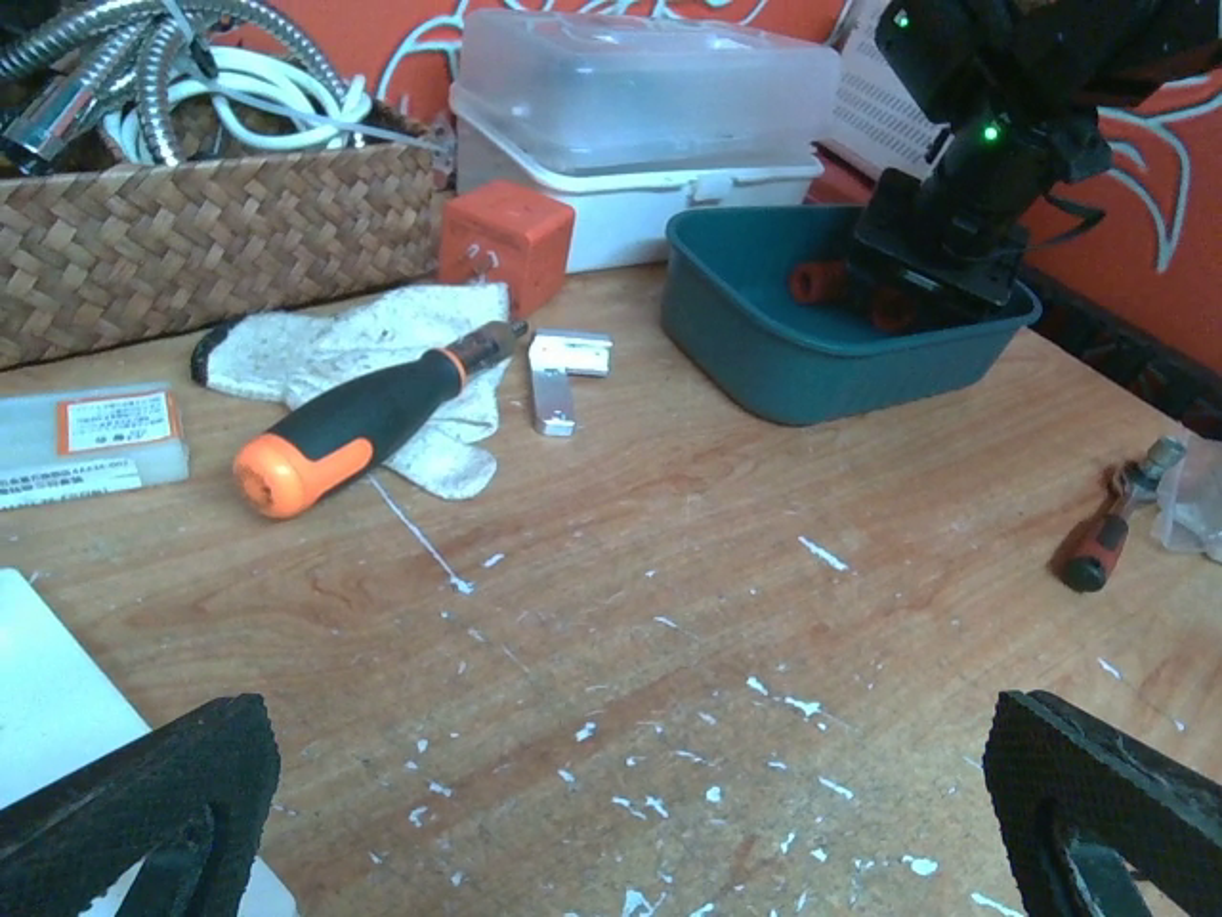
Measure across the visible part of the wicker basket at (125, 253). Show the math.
True size ≈ 7.5 cm
Edge pixels: (206, 162), (225, 316)
Size in pixels = √((225 - 206)² + (316 - 162)²) = 155 px
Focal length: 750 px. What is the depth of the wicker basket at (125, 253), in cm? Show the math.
Distance = focal length × true size / size in pixels = 750 × 7.5 / 155 = 36.3 cm
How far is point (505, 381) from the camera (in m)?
0.410
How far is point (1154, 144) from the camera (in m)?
0.598
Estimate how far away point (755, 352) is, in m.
0.406
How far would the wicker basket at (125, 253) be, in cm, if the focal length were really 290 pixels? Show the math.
Distance = focal length × true size / size in pixels = 290 × 7.5 / 155 = 14.0 cm
